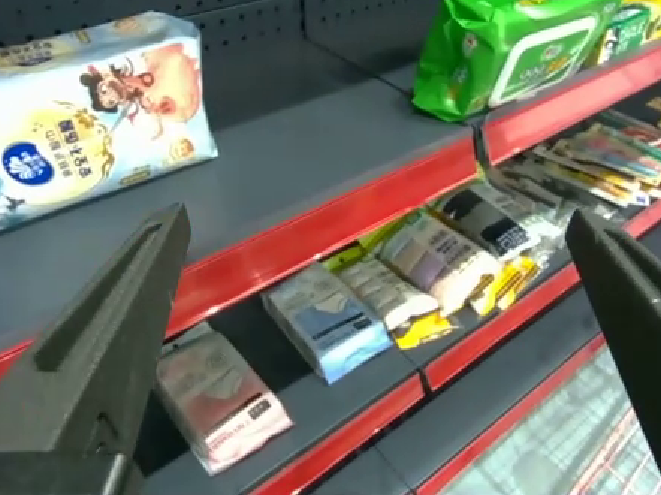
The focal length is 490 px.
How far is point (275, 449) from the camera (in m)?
0.662
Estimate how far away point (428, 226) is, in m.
0.880
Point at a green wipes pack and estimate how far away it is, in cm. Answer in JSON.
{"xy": [516, 36], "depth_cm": 41.0}
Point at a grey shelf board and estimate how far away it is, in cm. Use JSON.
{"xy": [301, 147], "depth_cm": 44.5}
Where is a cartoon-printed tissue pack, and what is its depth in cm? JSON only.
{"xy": [32, 111], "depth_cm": 33.3}
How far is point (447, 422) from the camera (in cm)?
107.3
